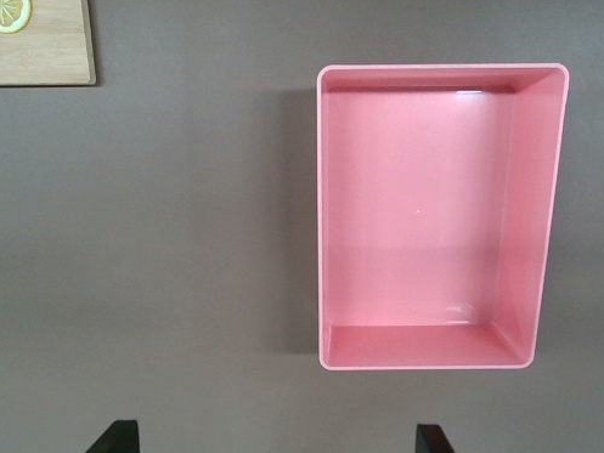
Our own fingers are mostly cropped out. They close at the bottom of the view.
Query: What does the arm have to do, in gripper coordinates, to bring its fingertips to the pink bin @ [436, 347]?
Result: 162 mm right, 89 mm down and 388 mm forward
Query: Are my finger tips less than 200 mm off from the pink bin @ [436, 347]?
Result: no
